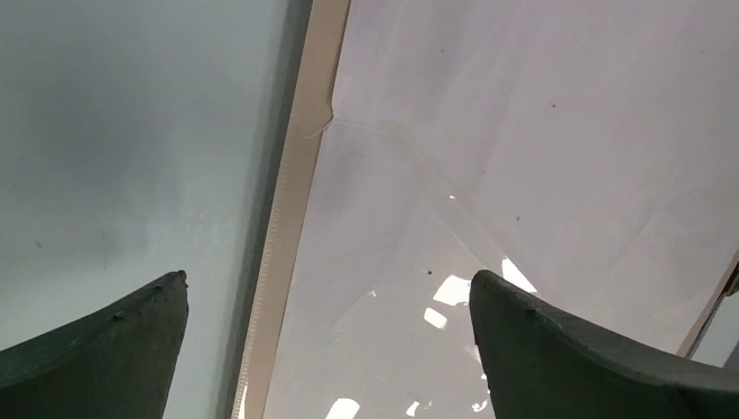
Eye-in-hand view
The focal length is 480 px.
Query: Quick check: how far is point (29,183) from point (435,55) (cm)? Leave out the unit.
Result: 14.7
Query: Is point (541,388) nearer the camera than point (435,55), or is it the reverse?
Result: point (541,388)
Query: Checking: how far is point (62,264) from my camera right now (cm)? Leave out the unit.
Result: 14.1
